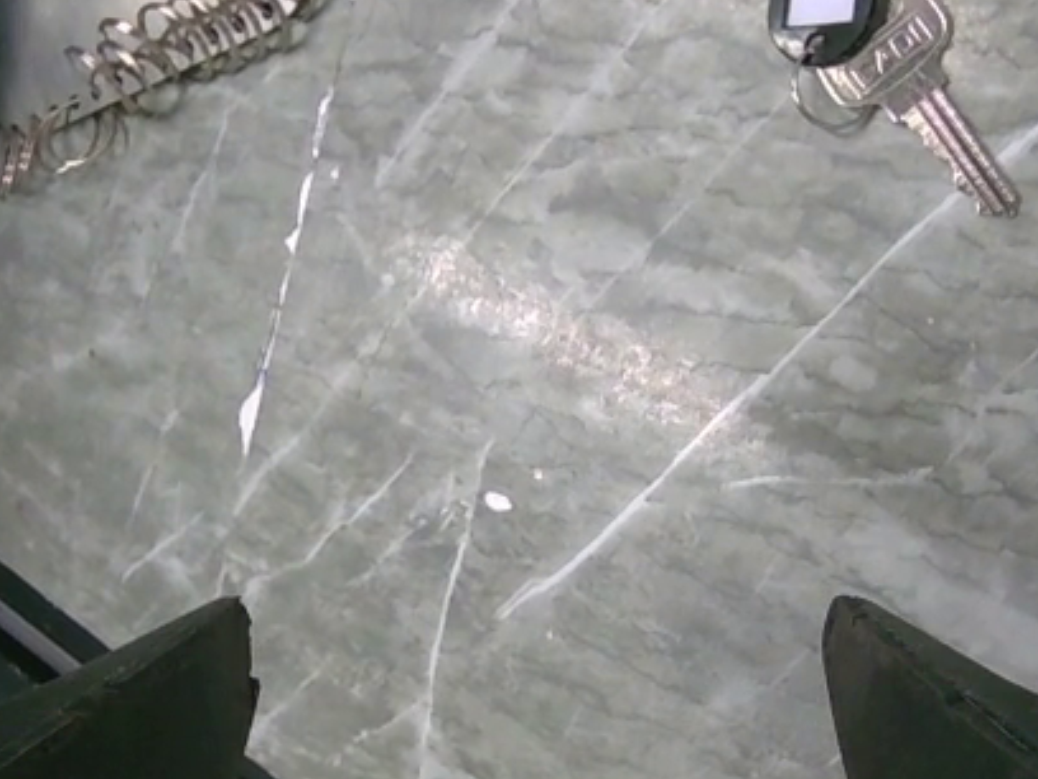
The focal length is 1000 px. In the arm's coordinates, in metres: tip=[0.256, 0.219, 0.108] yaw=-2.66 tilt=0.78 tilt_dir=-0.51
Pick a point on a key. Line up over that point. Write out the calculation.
Key: at (899, 80)
Going straight down, the gripper lands at: (753, 488)
Gap right in the picture: about 0.027 m
Gap up in the picture: about 0.086 m
Picture right, in the arm's axes = (cos(yaw), sin(yaw)) = (cos(-2.66), sin(-2.66)) = (-0.886, -0.463)
Picture up, in the arm's axes = (-sin(yaw), cos(yaw)) = (0.463, -0.886)
Move = gap right * picture right + gap up * picture up = 0.027 * (-0.886, -0.463) + 0.086 * (0.463, -0.886) = (0.016, -0.089) m
Goal = tip + move = (0.256, 0.219) + (0.016, -0.089) = (0.272, 0.130) m
Distance to move = sqrt(0.016^2 + (-0.089)^2) = 0.090 m
Lined up already (within 0.02 m)? 0.090 >= 0.02, so no
